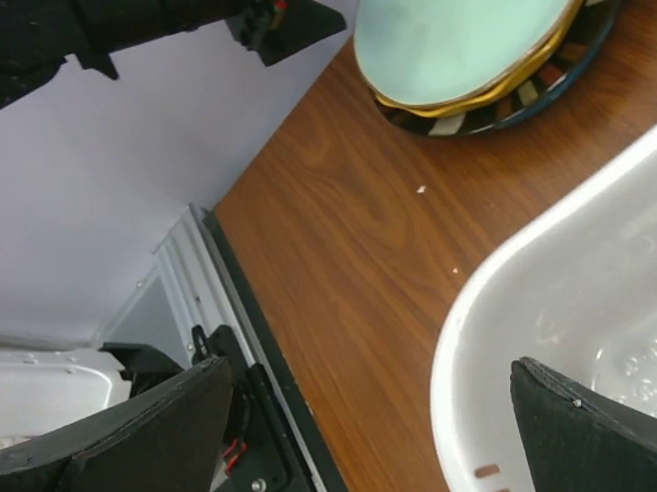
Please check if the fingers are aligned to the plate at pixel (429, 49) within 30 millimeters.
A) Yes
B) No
B) No
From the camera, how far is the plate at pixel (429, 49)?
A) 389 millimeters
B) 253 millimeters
A) 389 millimeters
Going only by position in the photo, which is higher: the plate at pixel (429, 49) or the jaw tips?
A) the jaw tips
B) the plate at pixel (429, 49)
B) the plate at pixel (429, 49)
